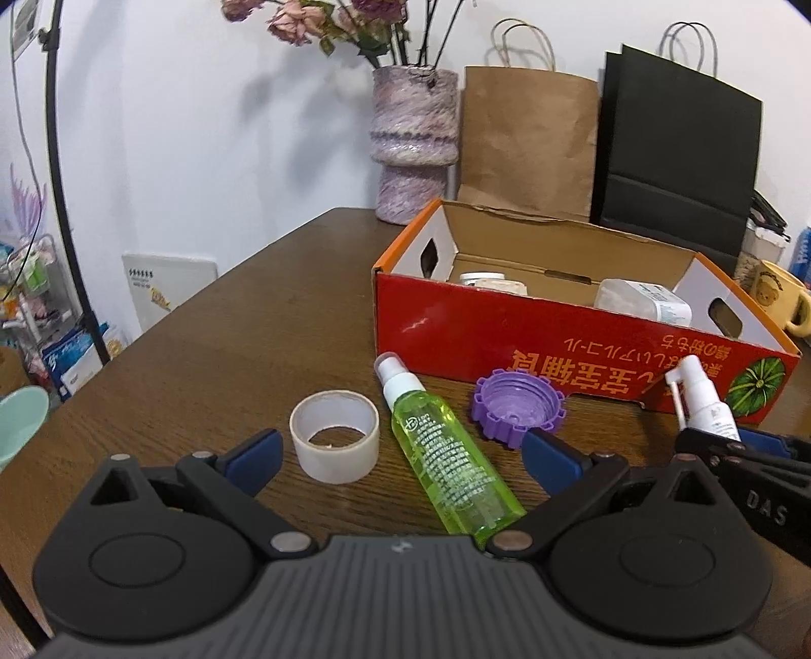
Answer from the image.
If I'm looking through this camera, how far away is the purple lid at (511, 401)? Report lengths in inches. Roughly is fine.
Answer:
Approx. 8 in.
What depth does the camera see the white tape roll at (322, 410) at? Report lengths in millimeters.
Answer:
Approx. 198 mm.
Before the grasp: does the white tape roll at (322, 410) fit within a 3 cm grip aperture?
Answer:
No.
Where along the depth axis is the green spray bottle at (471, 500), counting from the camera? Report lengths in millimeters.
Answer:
Approx. 139 mm.
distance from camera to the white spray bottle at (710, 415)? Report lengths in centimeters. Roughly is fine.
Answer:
Approx. 15 cm.
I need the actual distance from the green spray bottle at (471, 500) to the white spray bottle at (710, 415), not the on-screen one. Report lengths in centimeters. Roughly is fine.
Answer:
Approx. 14 cm.
